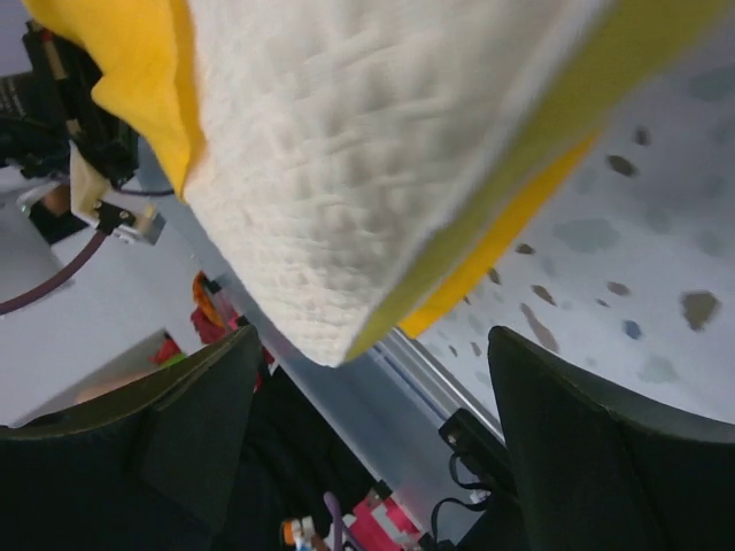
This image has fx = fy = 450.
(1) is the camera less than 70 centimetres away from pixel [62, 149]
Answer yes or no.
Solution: Yes
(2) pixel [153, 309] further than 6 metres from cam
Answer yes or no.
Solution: No
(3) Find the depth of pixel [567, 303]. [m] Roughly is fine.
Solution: 0.21 metres
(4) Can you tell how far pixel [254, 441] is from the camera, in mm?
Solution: 1108 millimetres
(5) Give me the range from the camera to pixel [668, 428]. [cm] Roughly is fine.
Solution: 7 centimetres
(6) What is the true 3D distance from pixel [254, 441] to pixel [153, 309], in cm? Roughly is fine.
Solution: 169 centimetres
